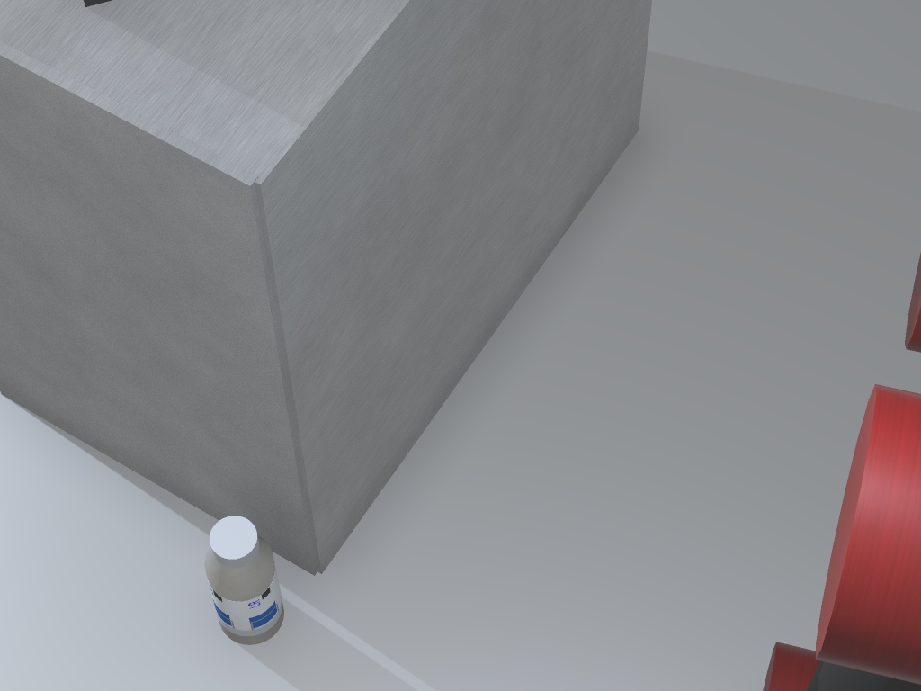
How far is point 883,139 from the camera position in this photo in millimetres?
1637

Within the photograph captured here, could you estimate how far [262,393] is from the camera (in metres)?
1.258

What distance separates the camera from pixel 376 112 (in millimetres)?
1151

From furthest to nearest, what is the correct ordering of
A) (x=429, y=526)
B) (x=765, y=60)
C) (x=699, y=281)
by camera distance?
(x=765, y=60) → (x=699, y=281) → (x=429, y=526)

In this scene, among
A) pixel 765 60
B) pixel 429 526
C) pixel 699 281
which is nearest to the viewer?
pixel 429 526

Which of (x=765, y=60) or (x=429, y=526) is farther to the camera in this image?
(x=765, y=60)

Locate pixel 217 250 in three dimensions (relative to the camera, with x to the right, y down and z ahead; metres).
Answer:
(-0.129, -0.050, 1.138)

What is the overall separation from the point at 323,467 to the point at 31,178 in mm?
275

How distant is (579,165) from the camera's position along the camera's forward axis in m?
1.545

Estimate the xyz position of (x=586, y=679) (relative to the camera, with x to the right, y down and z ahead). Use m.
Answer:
(0.083, 0.221, 1.417)

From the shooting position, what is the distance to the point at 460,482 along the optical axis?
1492 mm

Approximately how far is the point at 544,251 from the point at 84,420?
1.164 ft

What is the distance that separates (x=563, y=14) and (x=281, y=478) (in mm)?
342

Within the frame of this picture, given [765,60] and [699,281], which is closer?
[699,281]

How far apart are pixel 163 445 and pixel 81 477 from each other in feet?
0.335

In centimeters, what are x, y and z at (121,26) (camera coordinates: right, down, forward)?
(-17.5, -16.5, 111.1)

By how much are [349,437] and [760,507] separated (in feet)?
0.994

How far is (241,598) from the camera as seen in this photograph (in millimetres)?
1367

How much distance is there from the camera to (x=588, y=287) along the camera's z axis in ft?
5.157

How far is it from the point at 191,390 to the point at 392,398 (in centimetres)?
15.3

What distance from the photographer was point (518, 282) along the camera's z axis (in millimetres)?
1547

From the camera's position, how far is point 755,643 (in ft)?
4.687
